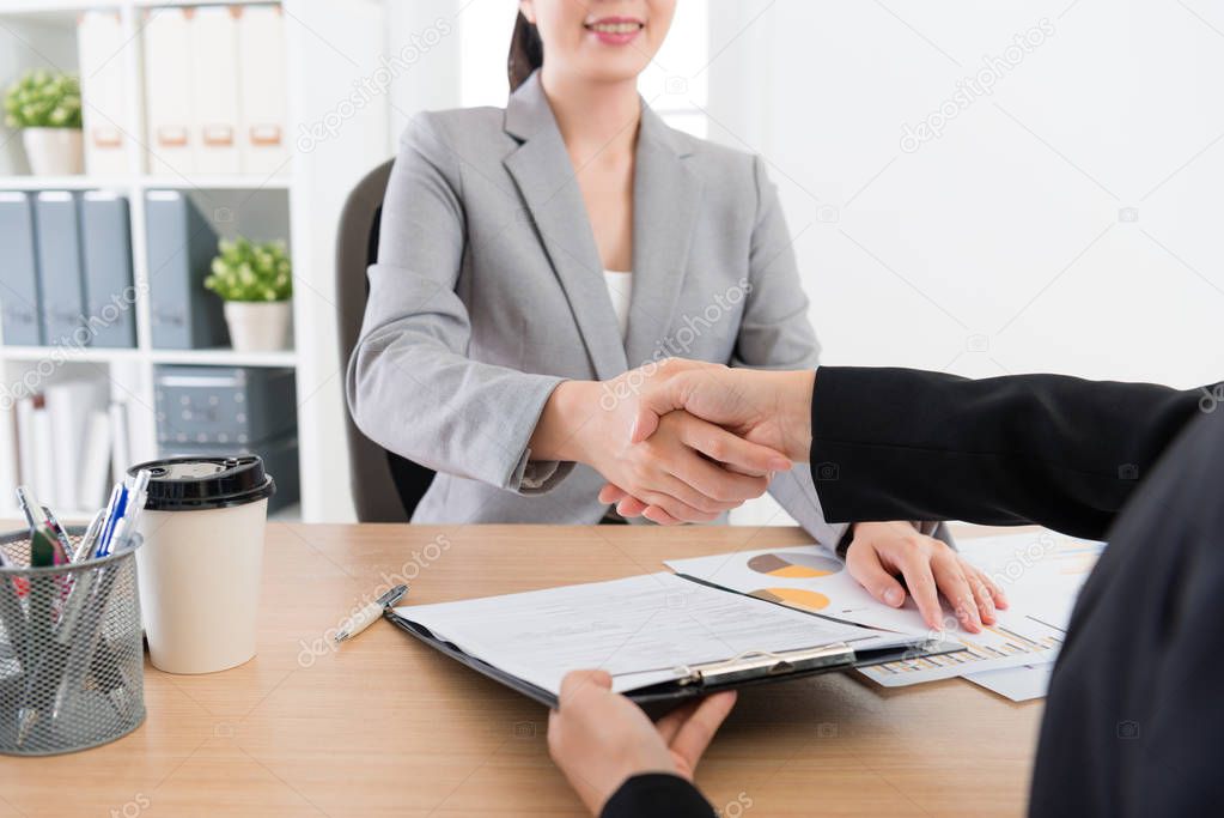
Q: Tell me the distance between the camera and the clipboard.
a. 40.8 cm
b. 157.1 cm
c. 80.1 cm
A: c
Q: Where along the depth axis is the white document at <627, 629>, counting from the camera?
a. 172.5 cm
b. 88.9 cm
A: b
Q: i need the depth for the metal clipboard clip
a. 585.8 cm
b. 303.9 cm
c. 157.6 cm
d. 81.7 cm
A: d
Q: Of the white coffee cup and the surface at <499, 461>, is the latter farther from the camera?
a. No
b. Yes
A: b
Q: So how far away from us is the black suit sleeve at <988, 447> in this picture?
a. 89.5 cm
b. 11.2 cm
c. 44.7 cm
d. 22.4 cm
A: a
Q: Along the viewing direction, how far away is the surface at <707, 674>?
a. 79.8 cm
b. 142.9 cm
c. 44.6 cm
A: a
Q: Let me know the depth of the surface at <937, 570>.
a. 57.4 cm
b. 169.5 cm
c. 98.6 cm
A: c
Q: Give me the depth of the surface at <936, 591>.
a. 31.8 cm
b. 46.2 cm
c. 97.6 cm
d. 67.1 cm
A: c
